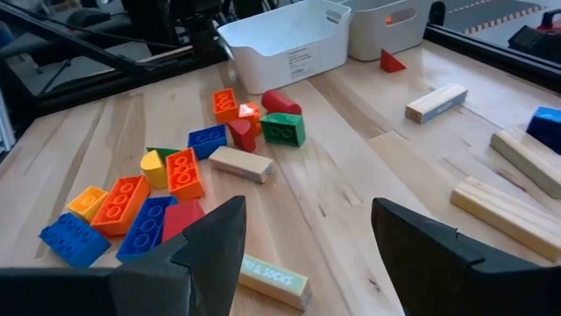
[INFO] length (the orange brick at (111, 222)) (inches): 2.7
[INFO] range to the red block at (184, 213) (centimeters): 24.7
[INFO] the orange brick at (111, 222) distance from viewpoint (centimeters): 26.3
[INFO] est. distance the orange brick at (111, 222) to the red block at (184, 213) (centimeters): 7.7
